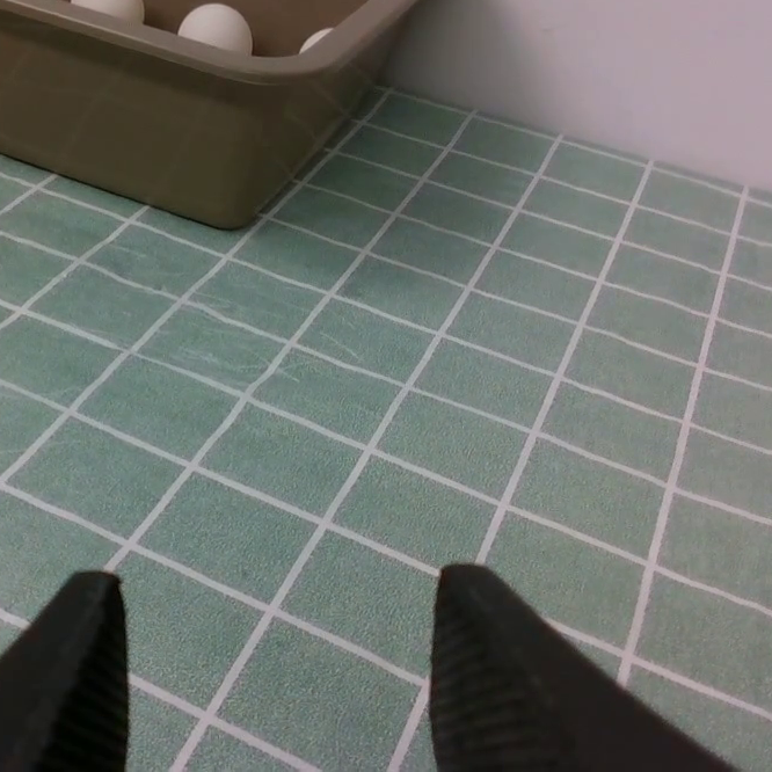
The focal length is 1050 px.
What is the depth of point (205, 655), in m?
0.288
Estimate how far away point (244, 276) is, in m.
0.432
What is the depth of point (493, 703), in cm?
9.6
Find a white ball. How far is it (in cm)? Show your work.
Position in the image: (218, 22)
Edge pixels: (187, 16), (250, 34)
Span in the image = √((250 − 187)² + (34 − 16)²) = 66 px
Real span ≈ 3.5 cm
Distance from the camera = focal length × real span ÷ span in the image = 1050 × 3.5 ÷ 66 = 55.7 cm
